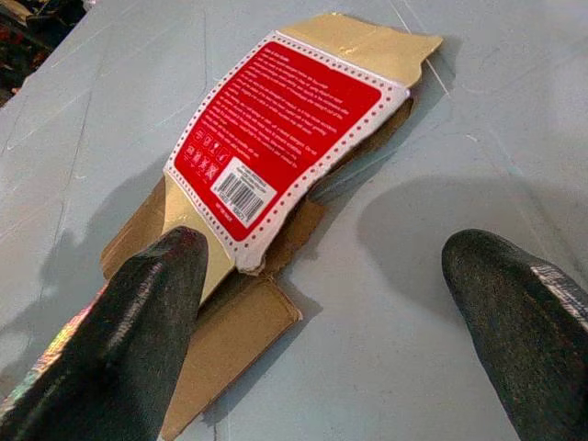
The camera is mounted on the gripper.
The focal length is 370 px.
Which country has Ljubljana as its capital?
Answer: Ljubljana is the capital of Slovenia.
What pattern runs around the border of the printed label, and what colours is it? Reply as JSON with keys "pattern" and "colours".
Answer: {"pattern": "dots", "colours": ["red", "white"]}
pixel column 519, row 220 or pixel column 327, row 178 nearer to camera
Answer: pixel column 519, row 220
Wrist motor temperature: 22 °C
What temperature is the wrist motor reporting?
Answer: 22 °C
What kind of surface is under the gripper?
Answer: A flat, scuffed grey surface
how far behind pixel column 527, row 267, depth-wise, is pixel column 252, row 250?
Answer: 5.7 centimetres
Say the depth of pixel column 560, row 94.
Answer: 11.7 centimetres
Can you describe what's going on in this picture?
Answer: A torn, flattened piece of cardboard packaging with a printed label and a barcode lies on a grey surface. Two dark, rounded gripper fingers reach in from the bottom corners, with the left one overlapping part of the cardboard. Some dark clutter is just visible in the top left corner.
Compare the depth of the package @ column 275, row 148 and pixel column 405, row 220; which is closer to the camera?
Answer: pixel column 405, row 220
